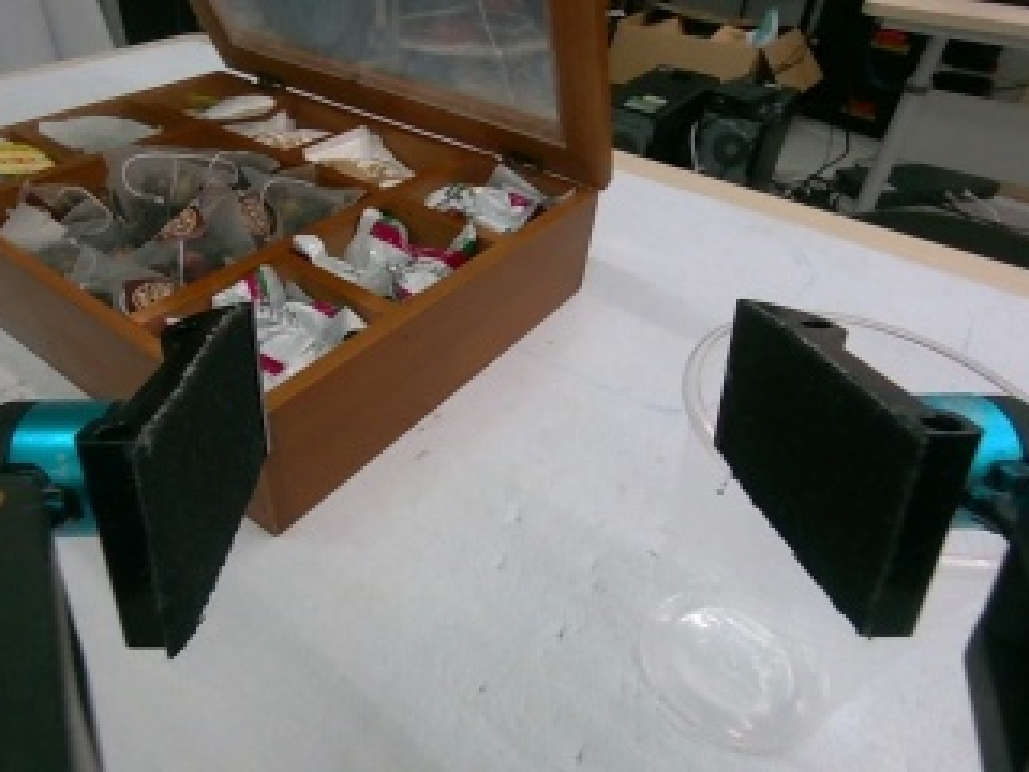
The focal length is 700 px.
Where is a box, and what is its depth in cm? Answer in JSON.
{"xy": [393, 75], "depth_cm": 33.9}
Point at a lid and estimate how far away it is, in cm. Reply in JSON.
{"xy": [480, 72], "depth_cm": 30.0}
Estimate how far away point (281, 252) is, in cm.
25.6
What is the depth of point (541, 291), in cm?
30.0
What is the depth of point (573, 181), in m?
0.315
